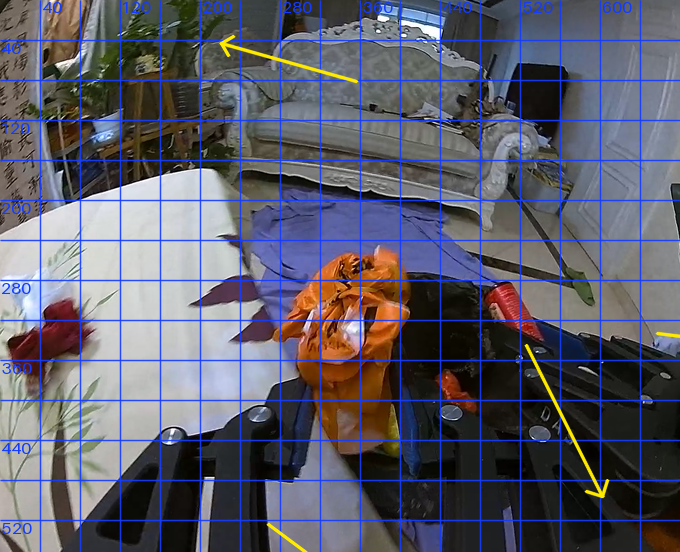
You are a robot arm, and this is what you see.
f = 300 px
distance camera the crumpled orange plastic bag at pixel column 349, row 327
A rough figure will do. About 0.10 m.
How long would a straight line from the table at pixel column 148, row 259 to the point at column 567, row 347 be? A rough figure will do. About 0.30 m.
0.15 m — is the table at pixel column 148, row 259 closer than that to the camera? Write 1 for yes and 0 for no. 0
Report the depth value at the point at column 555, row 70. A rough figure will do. About 1.90 m.
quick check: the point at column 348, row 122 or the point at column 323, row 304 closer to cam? The point at column 323, row 304.
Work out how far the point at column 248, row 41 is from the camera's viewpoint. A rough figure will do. About 2.76 m.
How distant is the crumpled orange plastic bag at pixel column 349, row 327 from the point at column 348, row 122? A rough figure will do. About 1.54 m.
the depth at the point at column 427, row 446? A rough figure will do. About 0.07 m.
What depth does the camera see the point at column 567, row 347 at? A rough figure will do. About 0.13 m.
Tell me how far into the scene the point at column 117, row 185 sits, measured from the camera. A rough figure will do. About 1.24 m.
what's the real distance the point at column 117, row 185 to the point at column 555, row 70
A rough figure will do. About 3.86 m.
